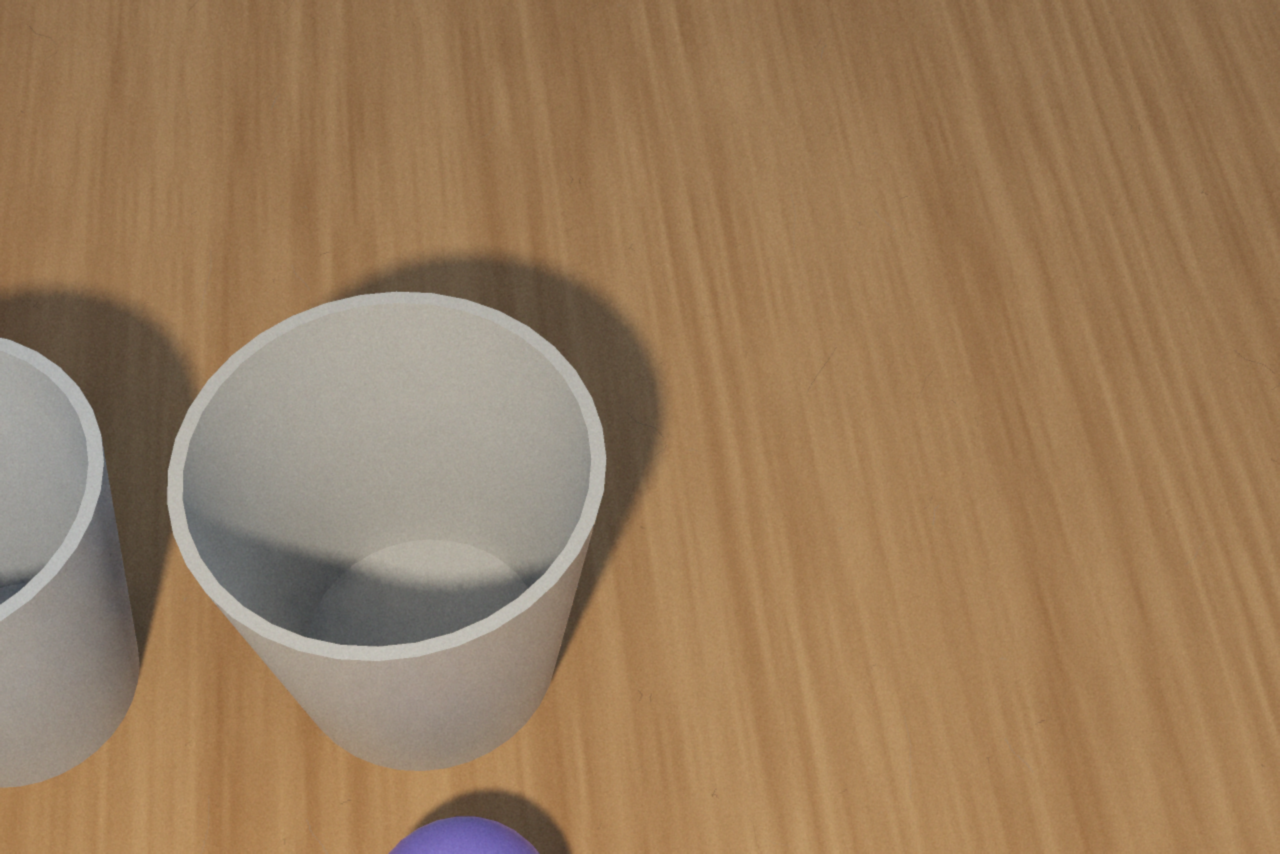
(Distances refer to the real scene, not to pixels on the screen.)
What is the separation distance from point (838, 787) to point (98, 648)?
0.541 ft

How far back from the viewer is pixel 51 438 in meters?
0.411

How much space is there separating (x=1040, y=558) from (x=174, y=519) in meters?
0.208

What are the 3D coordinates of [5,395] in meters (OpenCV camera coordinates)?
(-0.134, -0.007, 0.407)

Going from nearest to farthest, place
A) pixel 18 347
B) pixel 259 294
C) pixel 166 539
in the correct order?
pixel 18 347, pixel 166 539, pixel 259 294

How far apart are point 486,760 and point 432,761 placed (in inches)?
0.55

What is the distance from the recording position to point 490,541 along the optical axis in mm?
459

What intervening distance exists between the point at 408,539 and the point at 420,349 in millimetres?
64

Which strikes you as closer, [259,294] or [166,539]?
[166,539]

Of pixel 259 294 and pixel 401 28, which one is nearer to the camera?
pixel 259 294

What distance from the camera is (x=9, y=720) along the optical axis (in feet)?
1.307

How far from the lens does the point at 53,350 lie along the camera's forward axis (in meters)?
0.501

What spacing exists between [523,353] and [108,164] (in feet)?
0.623

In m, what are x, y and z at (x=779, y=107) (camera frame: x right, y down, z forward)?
(0.040, -0.091, 0.548)

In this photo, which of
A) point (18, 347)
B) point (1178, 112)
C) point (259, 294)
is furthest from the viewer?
point (1178, 112)

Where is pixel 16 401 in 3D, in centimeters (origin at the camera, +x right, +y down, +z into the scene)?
(-13.2, -0.5, 40.8)

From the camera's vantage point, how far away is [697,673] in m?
0.449

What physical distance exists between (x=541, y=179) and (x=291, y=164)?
0.070 meters

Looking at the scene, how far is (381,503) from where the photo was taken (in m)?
0.452

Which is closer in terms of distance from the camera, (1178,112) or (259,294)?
(259,294)

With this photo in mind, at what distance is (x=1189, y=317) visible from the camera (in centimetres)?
50.6

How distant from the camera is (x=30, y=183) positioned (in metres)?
0.534

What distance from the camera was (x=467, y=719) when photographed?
40.7cm
